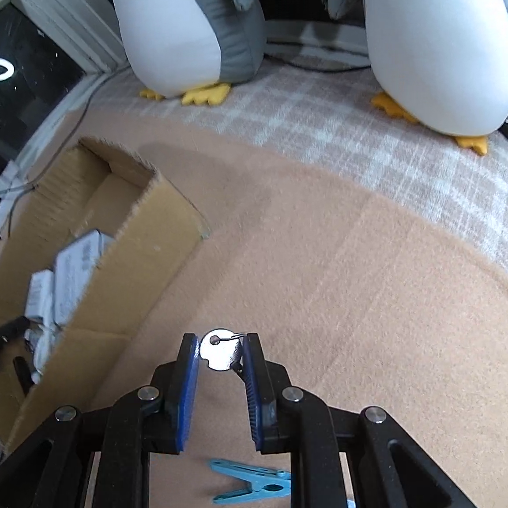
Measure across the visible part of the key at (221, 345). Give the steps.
Physical size ≈ 1.9 cm
Opposite edges: (215, 370), (225, 329)
Size in pixels = sqrt((225 - 215)^2 + (370 - 329)^2) = 42 px
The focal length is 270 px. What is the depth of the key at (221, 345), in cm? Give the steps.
Depth = focal length * physical size / size in pixels = 270 * 1.9 / 42 = 12.2 cm
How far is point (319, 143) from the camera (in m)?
0.18
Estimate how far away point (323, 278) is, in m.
0.15
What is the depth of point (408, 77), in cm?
11.2
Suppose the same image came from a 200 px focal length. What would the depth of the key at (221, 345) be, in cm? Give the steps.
Depth = focal length * physical size / size in pixels = 200 * 1.9 / 42 = 9.0 cm
